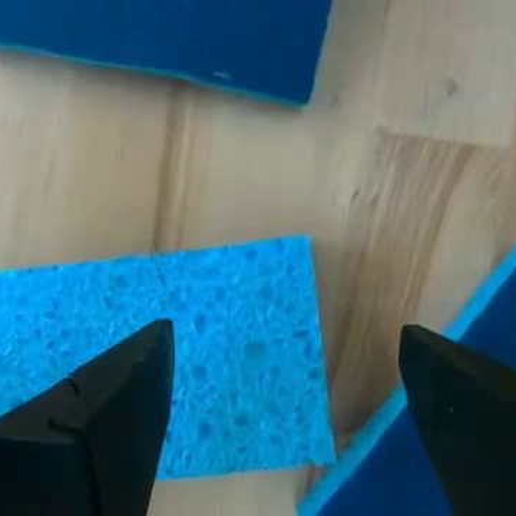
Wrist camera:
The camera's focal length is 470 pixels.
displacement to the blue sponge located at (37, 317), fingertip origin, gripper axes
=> Left by 0.066m; up by 0.000m; forward by 0.012m
